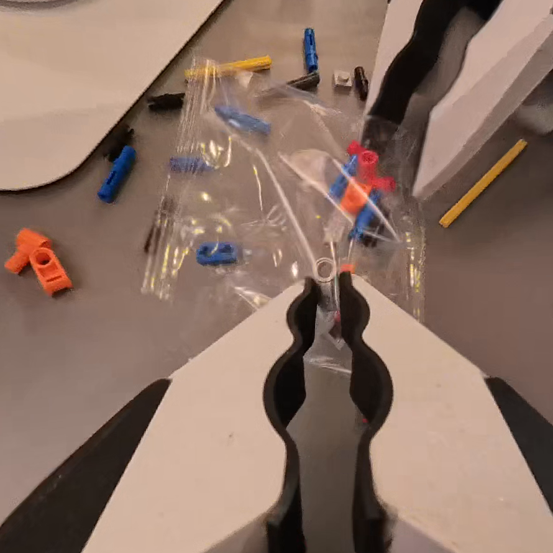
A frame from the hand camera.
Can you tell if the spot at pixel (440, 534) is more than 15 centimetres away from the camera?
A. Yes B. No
B
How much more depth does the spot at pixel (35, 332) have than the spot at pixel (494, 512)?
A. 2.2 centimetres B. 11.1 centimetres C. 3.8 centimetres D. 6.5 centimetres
B
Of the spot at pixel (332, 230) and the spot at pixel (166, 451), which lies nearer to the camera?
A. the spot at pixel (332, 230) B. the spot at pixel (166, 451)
B
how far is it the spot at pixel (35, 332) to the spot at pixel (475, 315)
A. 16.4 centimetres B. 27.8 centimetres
A
